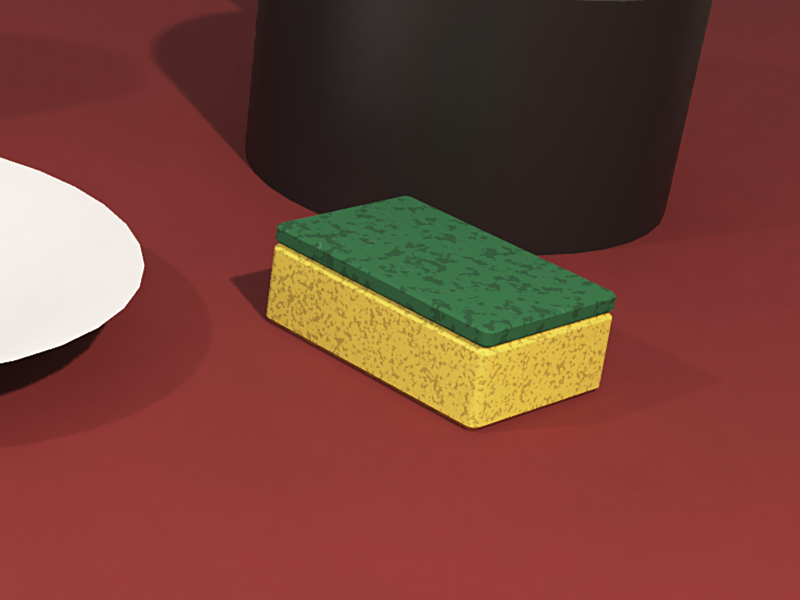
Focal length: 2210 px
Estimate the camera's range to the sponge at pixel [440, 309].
64.6 centimetres

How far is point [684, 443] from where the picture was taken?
66.2 centimetres

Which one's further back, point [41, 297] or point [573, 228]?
point [573, 228]

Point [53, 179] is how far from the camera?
72.7 centimetres

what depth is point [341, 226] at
69.6 centimetres

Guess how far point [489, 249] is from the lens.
69.5 centimetres

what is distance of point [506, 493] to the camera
61.6 centimetres

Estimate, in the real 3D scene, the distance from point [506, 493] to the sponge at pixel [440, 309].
6.2 centimetres

